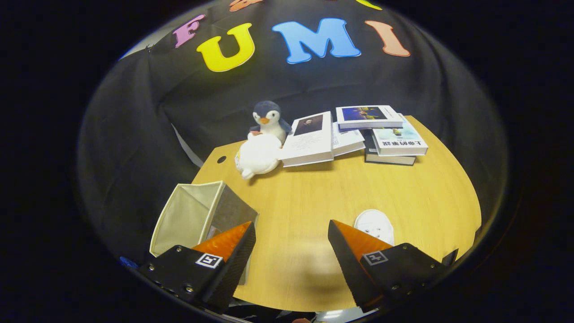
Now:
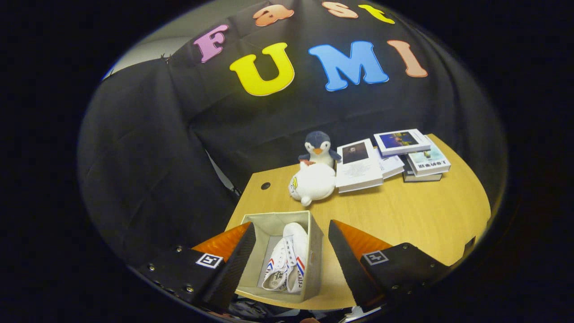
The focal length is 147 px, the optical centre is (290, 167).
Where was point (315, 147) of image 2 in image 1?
[261, 116]
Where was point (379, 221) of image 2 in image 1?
[323, 203]
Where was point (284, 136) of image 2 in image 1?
[244, 110]
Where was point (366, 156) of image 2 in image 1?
[319, 128]
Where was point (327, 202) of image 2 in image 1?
[271, 177]
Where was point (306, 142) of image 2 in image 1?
[254, 112]
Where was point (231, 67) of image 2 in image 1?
[198, 49]
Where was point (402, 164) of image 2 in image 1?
[361, 139]
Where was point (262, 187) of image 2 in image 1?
[218, 161]
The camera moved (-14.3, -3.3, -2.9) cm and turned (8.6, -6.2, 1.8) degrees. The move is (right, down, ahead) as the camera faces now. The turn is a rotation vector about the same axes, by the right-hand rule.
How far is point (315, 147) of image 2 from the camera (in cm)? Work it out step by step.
In image 1: (261, 116)
Lens distortion: too large to triangulate
Depth ≈ 54.1 cm
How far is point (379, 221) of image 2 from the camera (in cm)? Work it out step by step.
In image 1: (323, 203)
Lens distortion: too large to triangulate
Depth ≈ 35.7 cm
